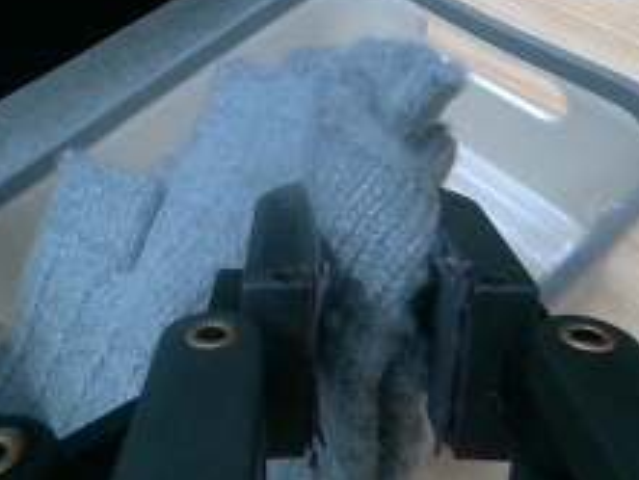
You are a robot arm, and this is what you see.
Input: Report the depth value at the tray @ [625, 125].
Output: About 244 mm.
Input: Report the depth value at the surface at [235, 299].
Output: About 81 mm.
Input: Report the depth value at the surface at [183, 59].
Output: About 291 mm.
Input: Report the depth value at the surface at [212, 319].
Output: About 72 mm.
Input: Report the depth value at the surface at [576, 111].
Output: About 260 mm.
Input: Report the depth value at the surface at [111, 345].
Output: About 111 mm.
